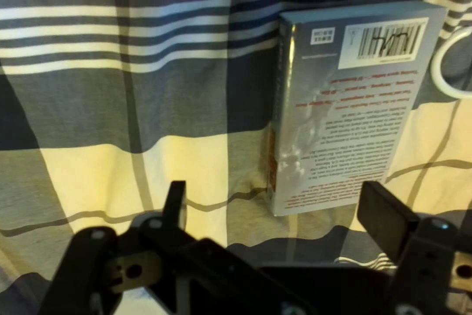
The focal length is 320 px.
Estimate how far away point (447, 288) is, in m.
0.08
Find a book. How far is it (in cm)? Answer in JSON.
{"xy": [343, 118], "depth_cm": 24.6}
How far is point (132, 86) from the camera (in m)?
0.22
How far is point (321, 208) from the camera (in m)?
0.31
